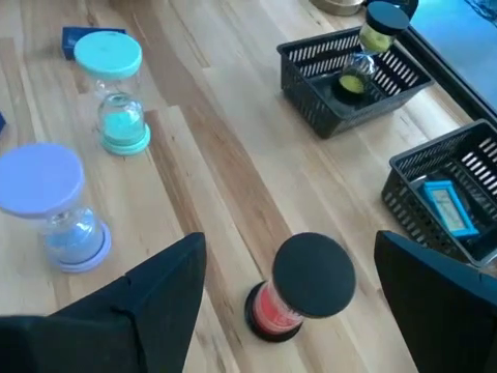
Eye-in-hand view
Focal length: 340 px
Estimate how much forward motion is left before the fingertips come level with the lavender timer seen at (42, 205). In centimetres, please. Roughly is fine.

About 6 cm, forward only.

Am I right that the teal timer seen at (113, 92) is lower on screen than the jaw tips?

No.

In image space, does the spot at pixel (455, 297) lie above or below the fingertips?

The spot at pixel (455, 297) appears below the fingertips in the photo.

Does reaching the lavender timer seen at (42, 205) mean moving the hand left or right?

Confirmed: left.

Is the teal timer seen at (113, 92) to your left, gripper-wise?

Yes

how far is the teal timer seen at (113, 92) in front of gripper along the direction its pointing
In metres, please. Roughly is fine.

Approximately 0.17 m.

